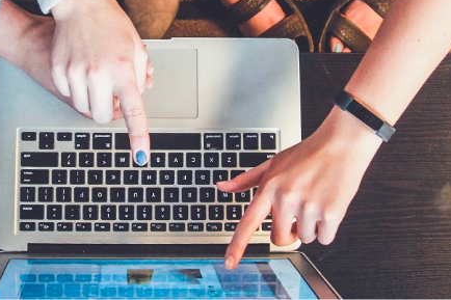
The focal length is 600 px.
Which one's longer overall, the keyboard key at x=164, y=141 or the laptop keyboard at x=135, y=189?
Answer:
The laptop keyboard is larger.
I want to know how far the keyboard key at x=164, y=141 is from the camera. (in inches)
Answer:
It's about 24.8 inches away.
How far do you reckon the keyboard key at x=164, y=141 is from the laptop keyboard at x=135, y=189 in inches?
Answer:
It's about 2.3 inches.
